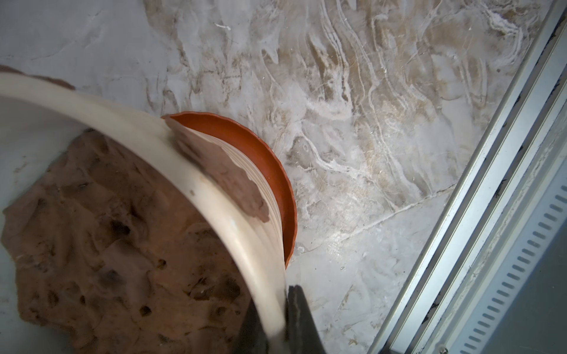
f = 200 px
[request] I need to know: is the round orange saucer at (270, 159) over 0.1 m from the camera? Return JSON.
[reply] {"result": true}
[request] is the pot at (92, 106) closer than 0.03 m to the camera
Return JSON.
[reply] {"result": false}
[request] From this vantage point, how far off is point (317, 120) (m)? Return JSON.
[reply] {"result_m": 0.223}
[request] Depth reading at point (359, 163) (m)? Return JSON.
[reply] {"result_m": 0.229}
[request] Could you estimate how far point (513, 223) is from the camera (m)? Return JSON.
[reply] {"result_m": 0.237}
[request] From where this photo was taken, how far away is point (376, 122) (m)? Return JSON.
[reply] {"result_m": 0.223}
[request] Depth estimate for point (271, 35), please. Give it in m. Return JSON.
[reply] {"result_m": 0.211}
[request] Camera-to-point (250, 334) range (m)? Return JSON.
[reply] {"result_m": 0.065}
